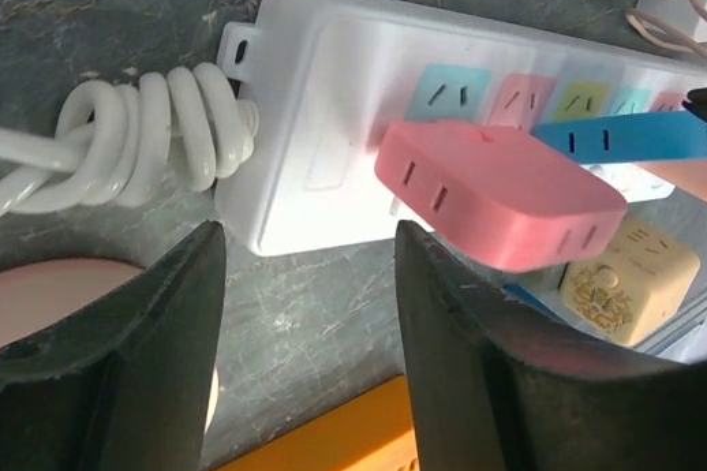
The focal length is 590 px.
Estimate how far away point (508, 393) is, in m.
0.061
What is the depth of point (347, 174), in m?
0.180
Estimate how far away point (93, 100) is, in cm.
13.8
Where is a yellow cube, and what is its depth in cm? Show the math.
Location: (625, 286)
Opposite edges: (593, 325), (665, 234)
Span in the image = sqrt((665 - 593)**2 + (325 - 234)**2) = 116 px
Actual span ~ 7.6 cm
Depth = focal length * actual span / span in the image = 590 * 7.6 / 116 = 38.7 cm
